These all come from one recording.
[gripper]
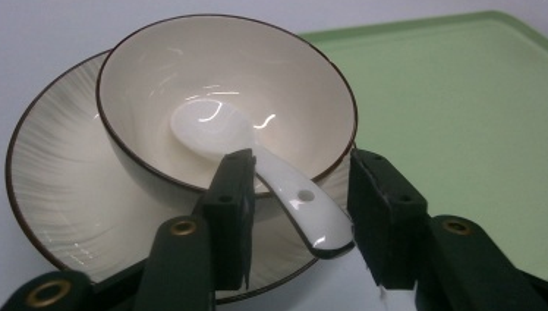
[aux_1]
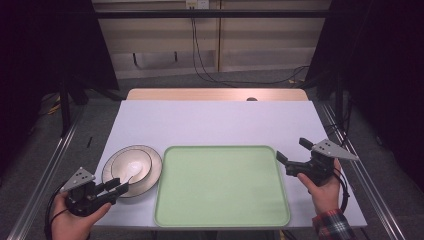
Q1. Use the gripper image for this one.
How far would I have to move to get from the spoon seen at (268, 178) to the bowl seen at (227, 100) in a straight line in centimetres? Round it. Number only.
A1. 10

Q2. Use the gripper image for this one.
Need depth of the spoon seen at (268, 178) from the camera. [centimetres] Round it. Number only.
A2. 10

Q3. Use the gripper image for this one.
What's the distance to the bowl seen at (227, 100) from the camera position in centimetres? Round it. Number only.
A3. 19

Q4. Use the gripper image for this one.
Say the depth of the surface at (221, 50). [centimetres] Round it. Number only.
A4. 18

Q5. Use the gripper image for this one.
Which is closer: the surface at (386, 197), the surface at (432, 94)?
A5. surface at (386, 197)

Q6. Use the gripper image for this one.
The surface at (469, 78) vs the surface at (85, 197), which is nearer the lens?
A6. surface at (85, 197)

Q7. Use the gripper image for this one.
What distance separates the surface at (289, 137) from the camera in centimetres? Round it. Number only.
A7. 18

